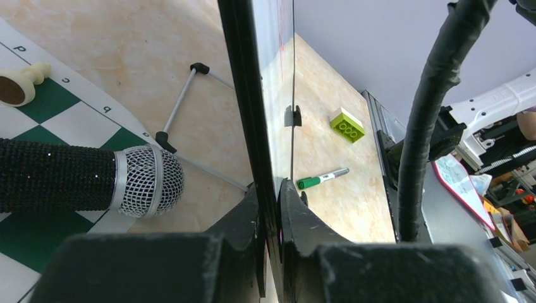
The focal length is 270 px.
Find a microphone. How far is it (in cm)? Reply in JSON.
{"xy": [58, 178], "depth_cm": 14.5}
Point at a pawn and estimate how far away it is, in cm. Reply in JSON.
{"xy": [17, 81], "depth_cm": 17.6}
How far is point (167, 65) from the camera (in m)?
0.313
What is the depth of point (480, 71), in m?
0.760
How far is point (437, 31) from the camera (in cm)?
73.6
